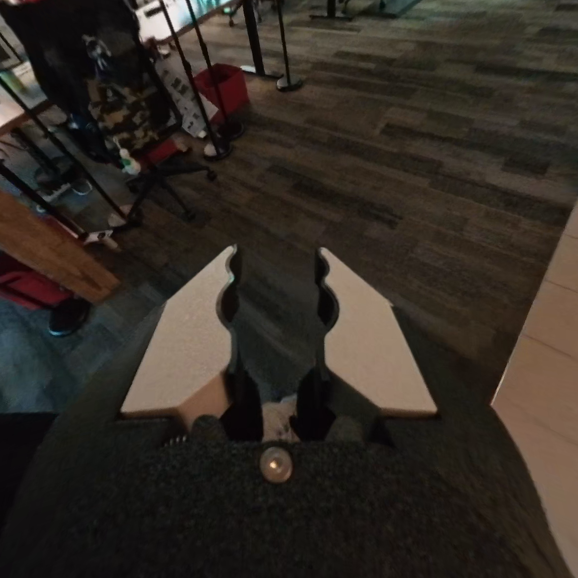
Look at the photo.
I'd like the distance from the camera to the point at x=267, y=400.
46.8 inches
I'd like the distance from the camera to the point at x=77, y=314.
59.2 inches
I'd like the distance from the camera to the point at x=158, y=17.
70.5 inches
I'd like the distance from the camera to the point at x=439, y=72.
86.7 inches
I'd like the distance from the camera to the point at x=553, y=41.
85.2 inches
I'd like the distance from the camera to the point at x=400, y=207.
62.6 inches
